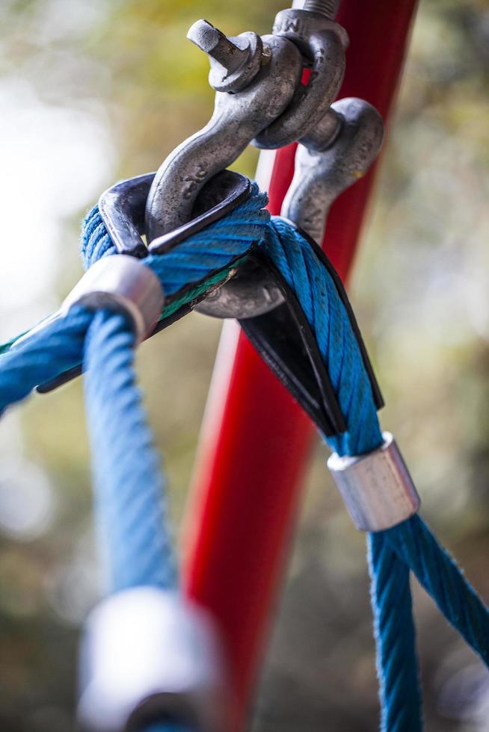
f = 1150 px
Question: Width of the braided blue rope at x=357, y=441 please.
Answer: 1.5 centimeters

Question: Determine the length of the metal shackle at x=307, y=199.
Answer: 9.5 centimeters

